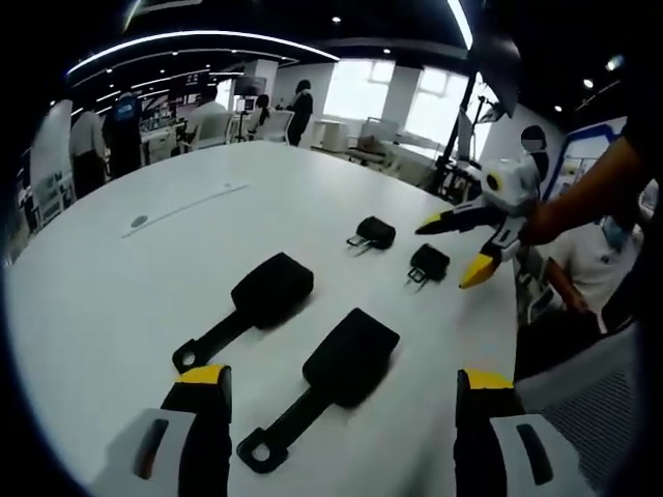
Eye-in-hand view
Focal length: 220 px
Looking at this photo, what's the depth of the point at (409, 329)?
Relative to the camera, the point at (409, 329) sits at a depth of 22.1 centimetres.
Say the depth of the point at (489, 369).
The depth at the point at (489, 369) is 19.0 centimetres.
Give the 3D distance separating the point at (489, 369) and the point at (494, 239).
distance from the point at (489, 369) to the point at (494, 239) is roughly 15.6 centimetres
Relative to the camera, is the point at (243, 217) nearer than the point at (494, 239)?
Nope
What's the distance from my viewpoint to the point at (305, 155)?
The z-distance from the camera to the point at (305, 155) is 72.2 centimetres.
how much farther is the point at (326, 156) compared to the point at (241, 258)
Seen from the camera, the point at (326, 156) lies further off than the point at (241, 258) by about 50.4 centimetres.
